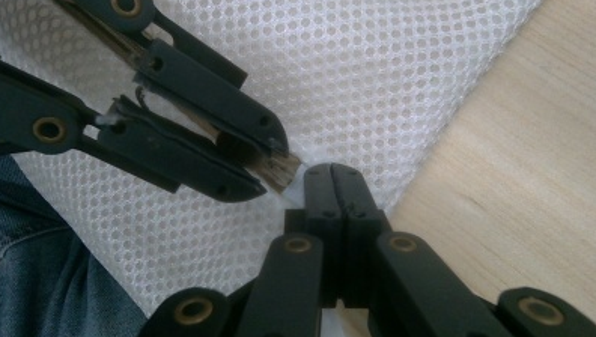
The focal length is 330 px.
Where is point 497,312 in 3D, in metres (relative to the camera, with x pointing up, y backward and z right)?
(-0.021, -0.048, 0.030)

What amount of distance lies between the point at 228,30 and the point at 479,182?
100mm

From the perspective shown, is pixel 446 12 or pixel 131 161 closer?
pixel 131 161

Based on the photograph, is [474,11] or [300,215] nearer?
[300,215]

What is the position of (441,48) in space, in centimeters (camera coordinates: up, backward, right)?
(3.8, -10.4, 4.6)

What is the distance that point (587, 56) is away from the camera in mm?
102

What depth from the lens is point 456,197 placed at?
4.20 inches

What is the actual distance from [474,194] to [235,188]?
0.252ft

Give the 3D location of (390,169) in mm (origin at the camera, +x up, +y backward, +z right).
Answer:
(0, -103, 29)

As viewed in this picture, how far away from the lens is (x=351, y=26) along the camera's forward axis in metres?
0.110

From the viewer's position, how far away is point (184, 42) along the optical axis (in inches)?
3.11

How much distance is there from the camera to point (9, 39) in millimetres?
121

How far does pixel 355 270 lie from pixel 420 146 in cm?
5.5

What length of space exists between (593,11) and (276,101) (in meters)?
0.105

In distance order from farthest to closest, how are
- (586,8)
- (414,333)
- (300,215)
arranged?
(586,8)
(300,215)
(414,333)

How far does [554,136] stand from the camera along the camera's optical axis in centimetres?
10.3

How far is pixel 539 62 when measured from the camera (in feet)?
0.343

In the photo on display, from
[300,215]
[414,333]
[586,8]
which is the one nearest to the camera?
[414,333]

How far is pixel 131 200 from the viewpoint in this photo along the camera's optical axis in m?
0.113

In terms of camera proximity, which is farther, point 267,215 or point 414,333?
point 267,215

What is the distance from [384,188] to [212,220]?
5.7cm

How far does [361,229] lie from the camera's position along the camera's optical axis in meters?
0.062

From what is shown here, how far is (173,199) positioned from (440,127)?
0.299 ft
